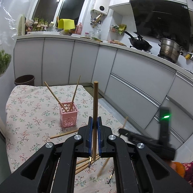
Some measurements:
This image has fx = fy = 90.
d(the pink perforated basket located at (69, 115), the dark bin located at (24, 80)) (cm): 87.7
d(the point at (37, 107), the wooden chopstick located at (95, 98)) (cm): 47.9
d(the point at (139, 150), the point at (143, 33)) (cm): 155.8
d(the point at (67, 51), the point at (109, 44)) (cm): 54.1
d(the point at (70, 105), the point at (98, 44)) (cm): 112.0
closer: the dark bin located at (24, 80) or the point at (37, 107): point at (37, 107)
